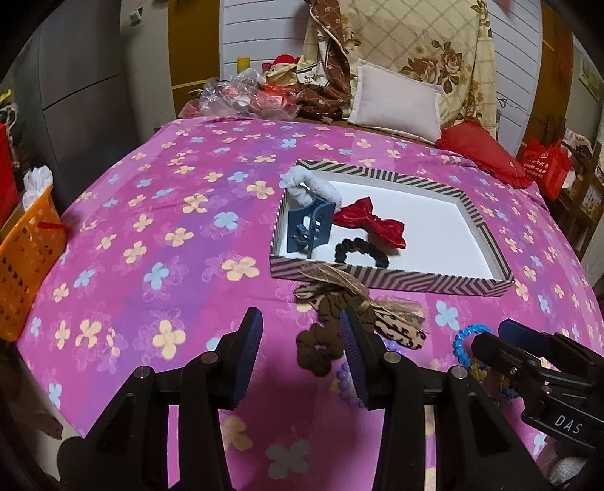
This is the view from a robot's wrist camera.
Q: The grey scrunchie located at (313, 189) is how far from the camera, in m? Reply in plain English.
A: The estimated depth of the grey scrunchie located at (313, 189) from the camera is 0.292 metres.
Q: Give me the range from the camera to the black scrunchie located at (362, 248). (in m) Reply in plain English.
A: The camera is separated from the black scrunchie located at (362, 248) by 0.277 metres.
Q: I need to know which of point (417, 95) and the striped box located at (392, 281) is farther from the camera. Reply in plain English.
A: Of point (417, 95) and the striped box located at (392, 281), the one farther from the camera is point (417, 95).
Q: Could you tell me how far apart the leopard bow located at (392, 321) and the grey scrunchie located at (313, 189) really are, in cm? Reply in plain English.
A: From the leopard bow located at (392, 321) to the grey scrunchie located at (313, 189) it is 18.7 centimetres.
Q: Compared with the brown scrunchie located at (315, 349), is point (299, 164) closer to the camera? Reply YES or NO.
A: NO
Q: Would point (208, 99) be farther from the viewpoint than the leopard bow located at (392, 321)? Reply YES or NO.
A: YES
